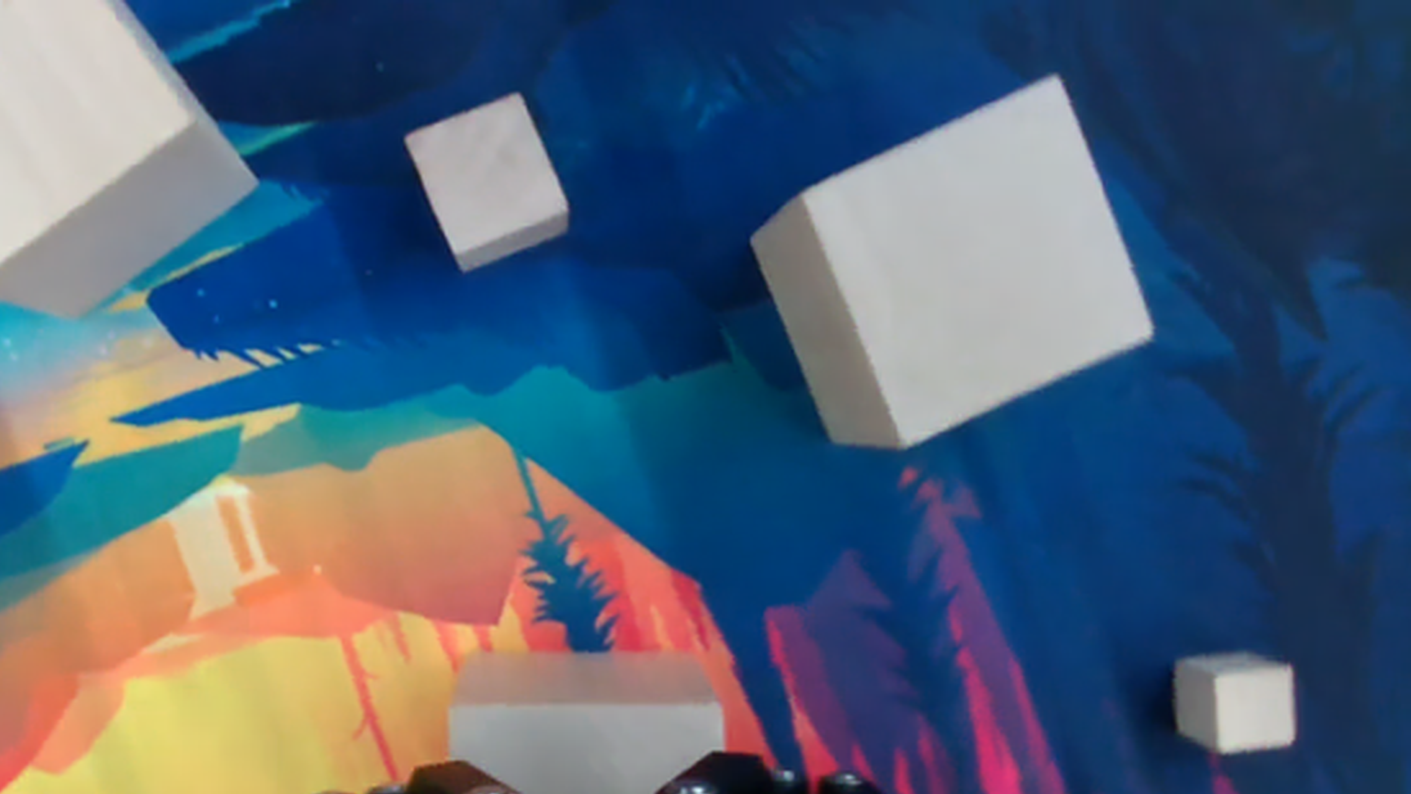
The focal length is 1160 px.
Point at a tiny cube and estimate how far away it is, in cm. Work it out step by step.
Location: (494, 191)
Edges: (433, 205), (548, 159)
Apparent size = √((548 − 433)² + (205 − 159)²) = 124 px
Actual size ≈ 2.9 cm
Depth = focal length × actual size / apparent size = 1160 × 2.9 / 124 = 27.1 cm
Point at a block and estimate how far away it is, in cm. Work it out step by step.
Location: (944, 265)
Edges: (794, 344), (1106, 205)
Apparent size = √((1106 − 794)² + (344 − 205)²) = 342 px
Actual size ≈ 7.7 cm
Depth = focal length × actual size / apparent size = 1160 × 7.7 / 342 = 26.1 cm
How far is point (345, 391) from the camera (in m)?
0.300
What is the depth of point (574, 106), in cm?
29.9
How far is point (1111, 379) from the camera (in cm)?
30.8
